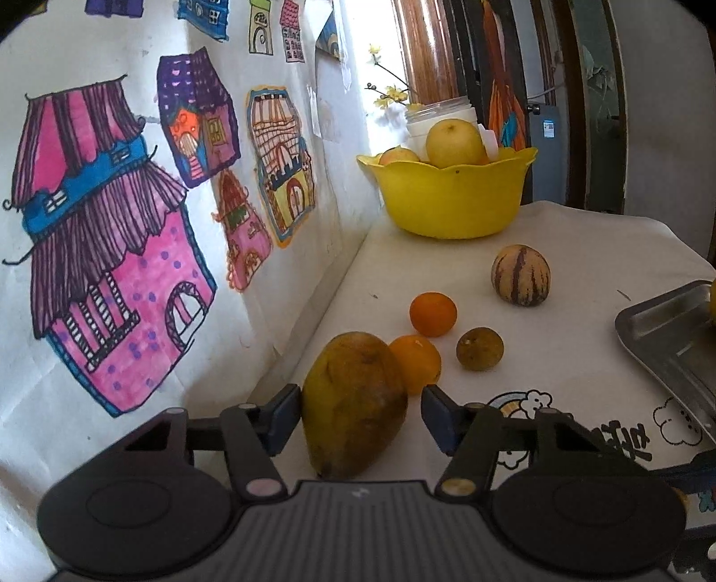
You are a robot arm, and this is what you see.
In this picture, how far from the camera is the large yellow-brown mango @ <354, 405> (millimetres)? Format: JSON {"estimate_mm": 133}
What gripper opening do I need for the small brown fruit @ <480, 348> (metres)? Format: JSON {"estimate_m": 0.029}
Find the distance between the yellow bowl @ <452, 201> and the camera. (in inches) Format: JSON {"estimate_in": 12.2}
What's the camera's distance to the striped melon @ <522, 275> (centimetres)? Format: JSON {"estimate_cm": 22.7}
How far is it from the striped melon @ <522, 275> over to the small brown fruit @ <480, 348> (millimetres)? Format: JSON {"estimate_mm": 82}
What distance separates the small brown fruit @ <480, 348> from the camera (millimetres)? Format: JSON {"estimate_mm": 184}
